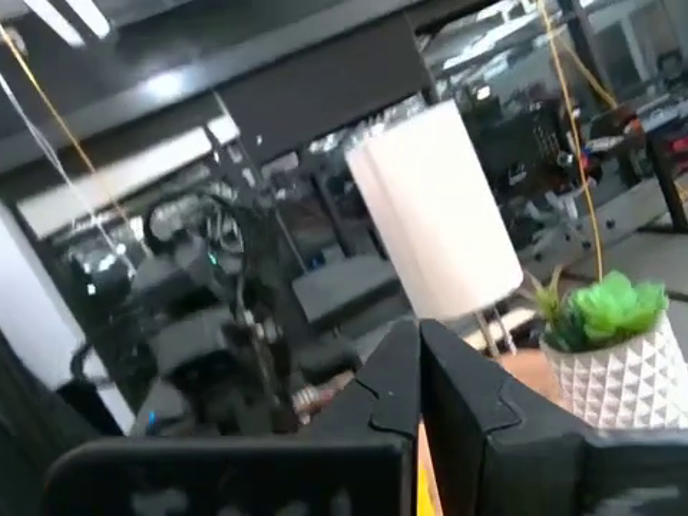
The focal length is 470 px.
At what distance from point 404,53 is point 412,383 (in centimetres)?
393.3

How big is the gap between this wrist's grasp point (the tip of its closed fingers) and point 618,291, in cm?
44.9

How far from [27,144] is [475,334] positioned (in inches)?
142.39

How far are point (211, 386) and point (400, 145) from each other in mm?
337

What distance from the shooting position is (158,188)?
3581 mm

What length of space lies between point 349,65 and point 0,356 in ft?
11.10

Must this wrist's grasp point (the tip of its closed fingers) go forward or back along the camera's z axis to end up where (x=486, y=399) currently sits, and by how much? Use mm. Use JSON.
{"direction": "back", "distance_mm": 43}

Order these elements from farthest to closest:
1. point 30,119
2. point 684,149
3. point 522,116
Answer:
point 684,149 > point 30,119 > point 522,116

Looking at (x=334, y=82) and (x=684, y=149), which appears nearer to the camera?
(x=334, y=82)

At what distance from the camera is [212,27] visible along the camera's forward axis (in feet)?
11.33

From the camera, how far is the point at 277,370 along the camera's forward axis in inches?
13.06

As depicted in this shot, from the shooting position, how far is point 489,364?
77mm

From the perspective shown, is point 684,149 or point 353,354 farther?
point 684,149

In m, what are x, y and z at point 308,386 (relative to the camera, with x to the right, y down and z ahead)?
(-0.024, 0.090, 0.327)

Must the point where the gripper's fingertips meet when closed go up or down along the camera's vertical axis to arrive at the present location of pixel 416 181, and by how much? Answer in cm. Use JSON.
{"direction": "up", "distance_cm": 10.7}

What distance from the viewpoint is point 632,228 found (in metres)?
3.58

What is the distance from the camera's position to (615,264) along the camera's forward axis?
318.3cm

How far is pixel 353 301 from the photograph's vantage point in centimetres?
113.3

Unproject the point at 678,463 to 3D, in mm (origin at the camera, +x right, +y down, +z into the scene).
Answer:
(25, 15, 32)

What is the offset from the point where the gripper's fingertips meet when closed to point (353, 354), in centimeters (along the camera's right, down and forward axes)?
(-1.0, 5.6, 25.1)

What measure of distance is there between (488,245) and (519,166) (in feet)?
7.20

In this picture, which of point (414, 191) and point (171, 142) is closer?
point (414, 191)

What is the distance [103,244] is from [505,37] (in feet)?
11.93

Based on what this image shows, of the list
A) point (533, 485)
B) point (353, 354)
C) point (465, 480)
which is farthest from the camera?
point (353, 354)

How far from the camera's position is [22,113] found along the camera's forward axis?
3.35 metres

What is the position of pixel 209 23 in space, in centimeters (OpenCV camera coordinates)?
(-97.6, -171.9, 344.9)

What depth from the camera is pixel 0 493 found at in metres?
2.46
